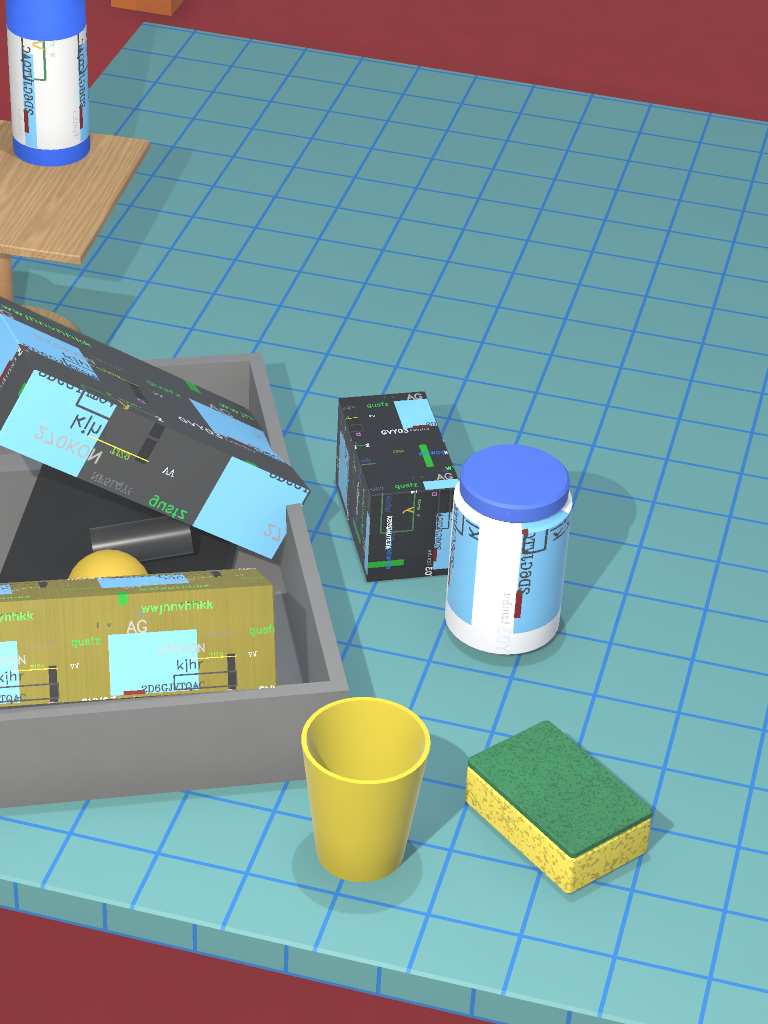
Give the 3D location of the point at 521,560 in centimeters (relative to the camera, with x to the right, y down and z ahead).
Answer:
(9.4, 3.3, 166.6)

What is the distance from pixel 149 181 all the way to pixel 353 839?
912 millimetres

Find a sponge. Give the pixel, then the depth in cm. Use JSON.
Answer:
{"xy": [558, 805], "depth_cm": 154.9}

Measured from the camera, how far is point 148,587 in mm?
1568

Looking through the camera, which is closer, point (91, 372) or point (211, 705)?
point (211, 705)

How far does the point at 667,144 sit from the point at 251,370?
2.142ft

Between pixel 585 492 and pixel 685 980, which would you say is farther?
pixel 585 492

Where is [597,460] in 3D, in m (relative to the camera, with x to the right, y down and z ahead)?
(0.168, -0.040, 1.920)

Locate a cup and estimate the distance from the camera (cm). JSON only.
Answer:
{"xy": [359, 809], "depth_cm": 149.0}

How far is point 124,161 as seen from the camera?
6.356 feet

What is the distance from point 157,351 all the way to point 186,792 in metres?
0.528

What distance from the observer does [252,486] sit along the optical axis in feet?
5.622

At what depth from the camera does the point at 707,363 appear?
2.039 m

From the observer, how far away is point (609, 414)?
1.972m

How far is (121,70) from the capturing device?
2420mm

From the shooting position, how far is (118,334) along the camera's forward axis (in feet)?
6.677

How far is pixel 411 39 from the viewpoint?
3861 mm

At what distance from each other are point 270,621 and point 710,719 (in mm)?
326

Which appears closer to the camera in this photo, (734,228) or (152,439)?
(152,439)
